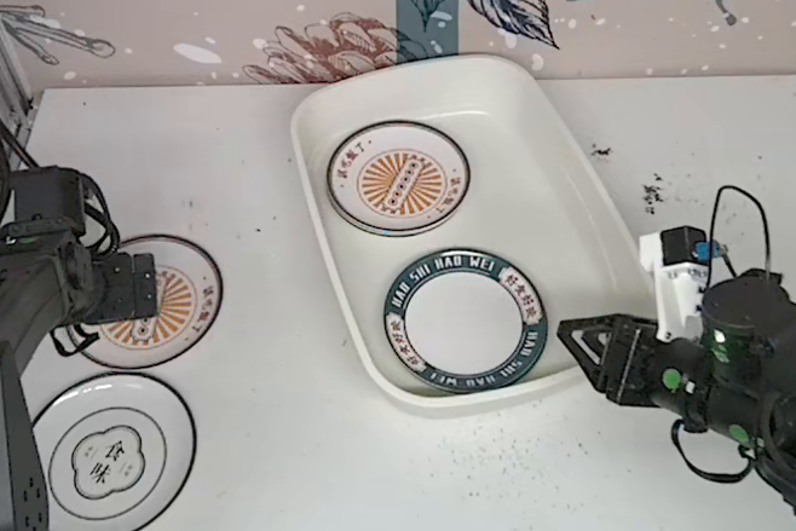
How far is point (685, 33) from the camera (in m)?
1.22
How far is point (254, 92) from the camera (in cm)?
126.5
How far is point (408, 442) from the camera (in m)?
0.91
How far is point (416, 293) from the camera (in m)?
1.01
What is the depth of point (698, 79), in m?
1.26
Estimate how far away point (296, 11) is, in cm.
118.0
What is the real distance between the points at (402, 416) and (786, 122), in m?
0.67
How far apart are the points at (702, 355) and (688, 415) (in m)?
0.05
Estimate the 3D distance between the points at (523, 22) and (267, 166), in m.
0.40
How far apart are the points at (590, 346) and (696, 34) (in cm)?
60.9
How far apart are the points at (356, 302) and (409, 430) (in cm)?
16.1
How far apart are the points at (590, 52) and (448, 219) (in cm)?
34.8
